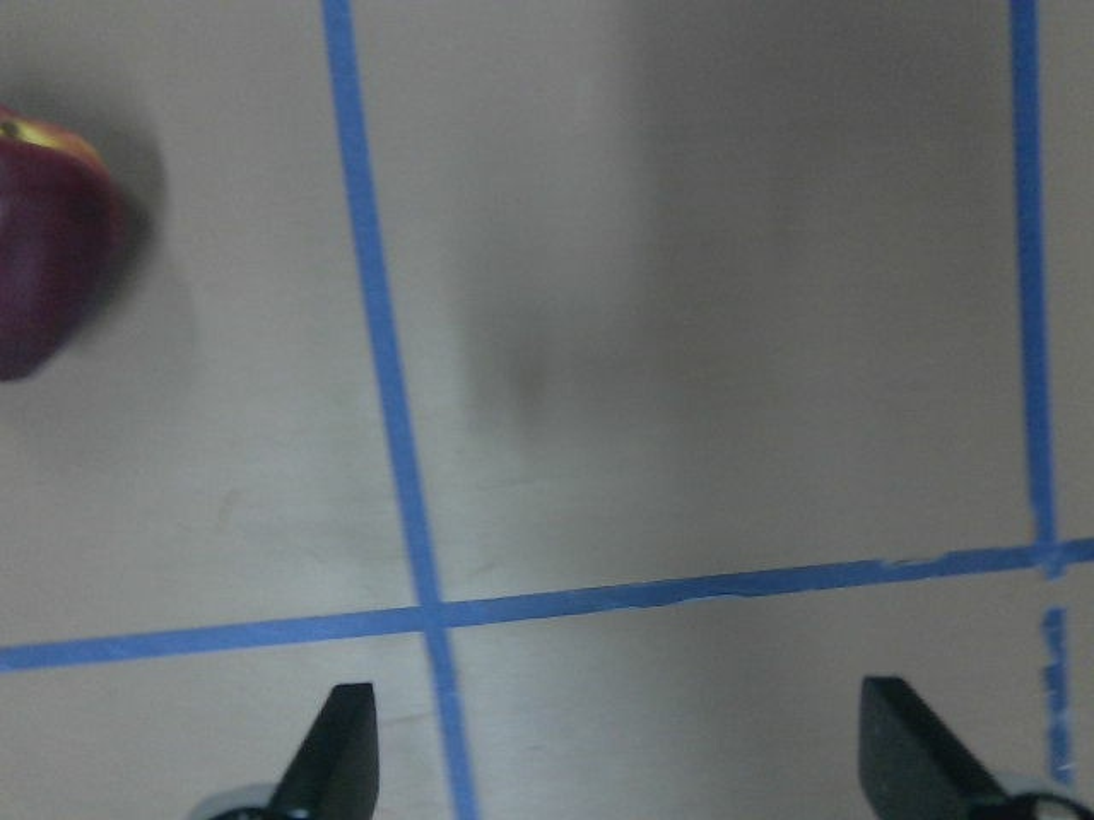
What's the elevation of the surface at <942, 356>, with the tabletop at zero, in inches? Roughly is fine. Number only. 0
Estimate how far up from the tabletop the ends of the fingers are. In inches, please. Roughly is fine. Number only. 6
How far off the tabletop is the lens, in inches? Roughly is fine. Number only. 11
